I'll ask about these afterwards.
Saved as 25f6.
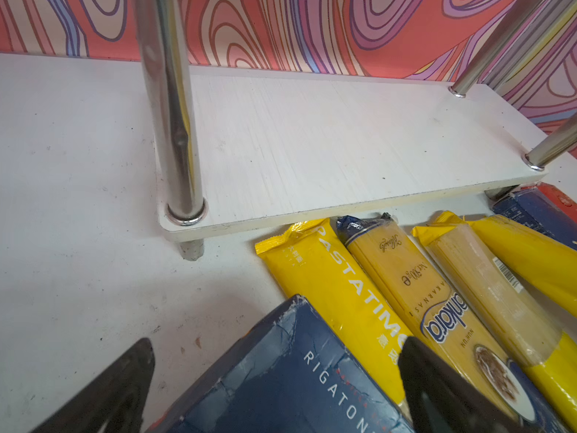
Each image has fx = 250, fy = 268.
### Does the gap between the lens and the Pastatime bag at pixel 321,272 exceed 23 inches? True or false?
False

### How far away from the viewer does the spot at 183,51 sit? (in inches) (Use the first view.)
From where the picture was taken, the spot at 183,51 is about 4.0 inches away.

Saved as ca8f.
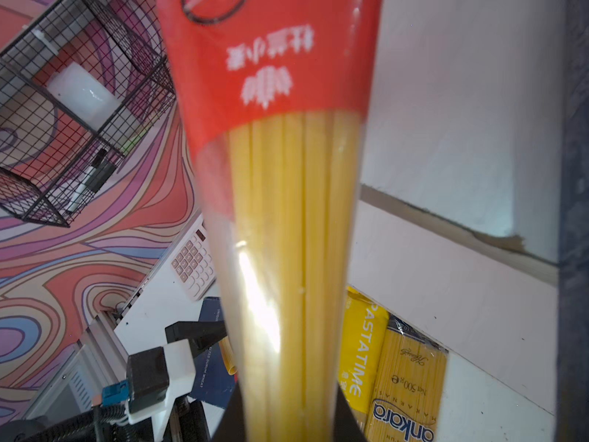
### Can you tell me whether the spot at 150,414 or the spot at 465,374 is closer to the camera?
Between the spot at 150,414 and the spot at 465,374, the lens is nearest to the spot at 150,414.

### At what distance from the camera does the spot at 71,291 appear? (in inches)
The distance between the lens and the spot at 71,291 is 19.6 inches.

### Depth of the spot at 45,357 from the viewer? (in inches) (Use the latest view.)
The scene depth at the spot at 45,357 is 19.9 inches.

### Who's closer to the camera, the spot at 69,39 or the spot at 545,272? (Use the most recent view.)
Looking at the spot at 69,39 and the spot at 545,272, the camera sits closer to the spot at 545,272.

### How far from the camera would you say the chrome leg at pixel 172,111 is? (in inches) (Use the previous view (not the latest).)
As far as I can tell, the chrome leg at pixel 172,111 is 4.6 inches from the camera.

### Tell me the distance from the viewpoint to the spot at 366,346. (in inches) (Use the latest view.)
Looking through the camera, the spot at 366,346 is about 15.0 inches away.

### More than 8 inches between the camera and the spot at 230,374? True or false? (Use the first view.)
False

